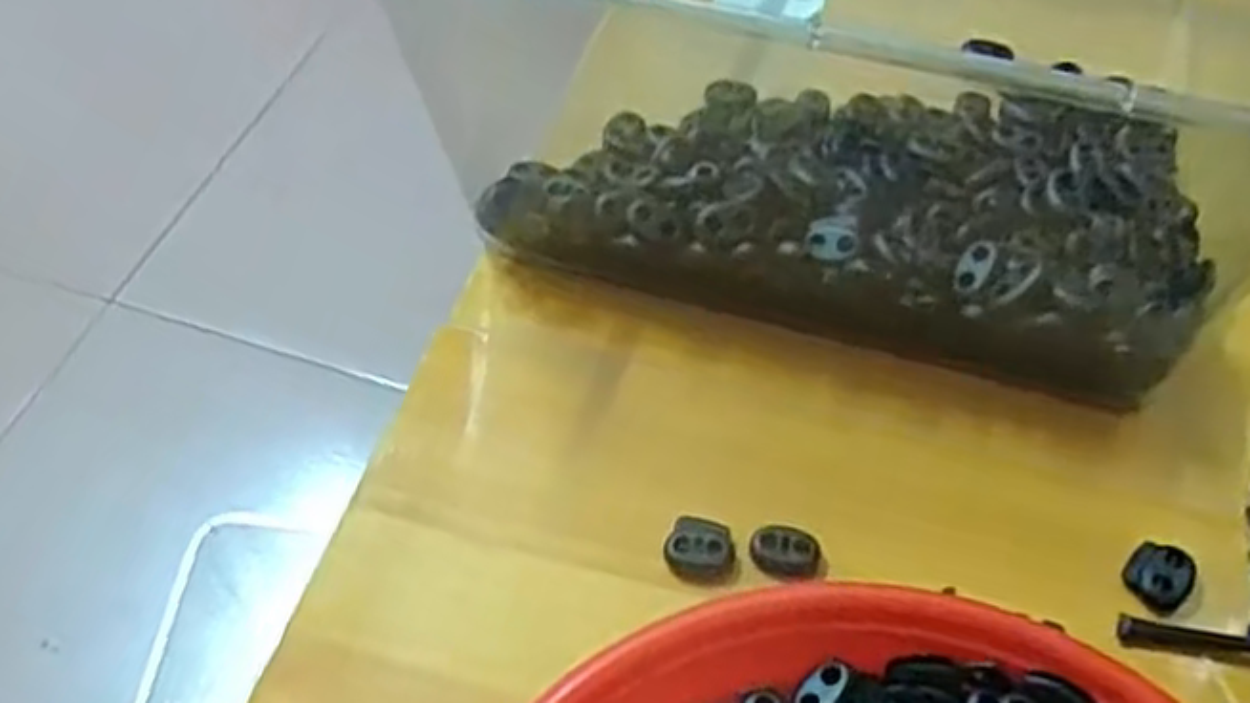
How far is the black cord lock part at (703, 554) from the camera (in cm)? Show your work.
Endpoints: (662, 550), (735, 550)
True span ≈ 2.3 cm
Span in the image = 735 − 662 = 73 px
Focal length ≈ 1210 px
Distance from the camera = focal length × true span ÷ span in the image = 1210 × 2.3 ÷ 73 = 38.1 cm
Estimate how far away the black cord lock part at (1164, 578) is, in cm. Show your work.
Endpoints: (1133, 551), (1188, 599)
True span ≈ 2.2 cm
Span in the image = √((1188 − 1133)² + (599 − 551)²) = 73 px
Distance from the camera = focal length × true span ÷ span in the image = 1210 × 2.2 ÷ 73 = 36.5 cm
